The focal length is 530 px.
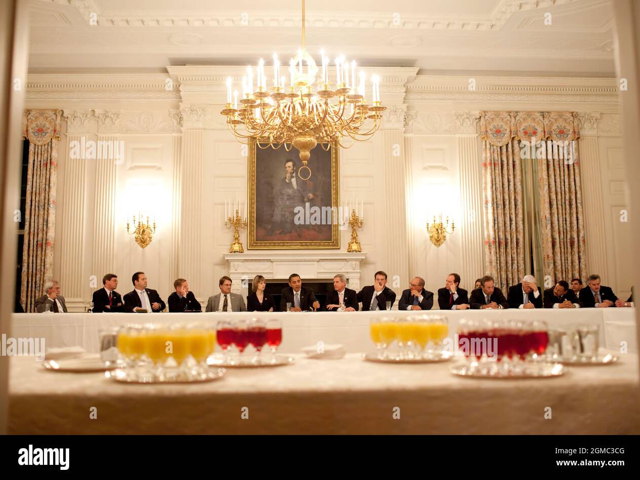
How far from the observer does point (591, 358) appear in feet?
5.25

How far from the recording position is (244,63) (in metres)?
8.87

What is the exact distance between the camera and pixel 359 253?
28.1ft

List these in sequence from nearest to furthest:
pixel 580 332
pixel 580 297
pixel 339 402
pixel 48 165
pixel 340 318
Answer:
pixel 339 402 < pixel 580 332 < pixel 340 318 < pixel 580 297 < pixel 48 165

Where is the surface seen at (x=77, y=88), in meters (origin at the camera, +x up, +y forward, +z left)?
(2.60, 9.05, 4.16)

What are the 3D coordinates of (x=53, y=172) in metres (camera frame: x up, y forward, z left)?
(1.14, 8.90, 4.49)

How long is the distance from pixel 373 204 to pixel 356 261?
104 cm

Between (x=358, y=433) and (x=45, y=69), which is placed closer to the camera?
(x=358, y=433)

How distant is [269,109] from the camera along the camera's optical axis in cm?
552

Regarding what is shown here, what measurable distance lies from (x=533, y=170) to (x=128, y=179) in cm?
703

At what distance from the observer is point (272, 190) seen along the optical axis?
879 centimetres

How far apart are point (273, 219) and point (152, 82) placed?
315cm

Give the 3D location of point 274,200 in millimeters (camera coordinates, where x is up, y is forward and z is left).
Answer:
(652, 8775, 766)

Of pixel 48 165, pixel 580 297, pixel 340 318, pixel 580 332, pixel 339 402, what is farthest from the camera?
pixel 48 165

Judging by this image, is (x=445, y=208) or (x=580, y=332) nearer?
(x=580, y=332)

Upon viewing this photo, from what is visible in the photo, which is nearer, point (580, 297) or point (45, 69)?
point (580, 297)

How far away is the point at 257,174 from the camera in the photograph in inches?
346

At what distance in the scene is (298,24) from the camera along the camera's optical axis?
7.79 meters

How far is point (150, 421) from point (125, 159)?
27.8 ft

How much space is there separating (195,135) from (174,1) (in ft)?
7.02

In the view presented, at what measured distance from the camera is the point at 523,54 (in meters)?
8.70

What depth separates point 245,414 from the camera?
1.25m

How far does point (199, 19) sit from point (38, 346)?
515 centimetres
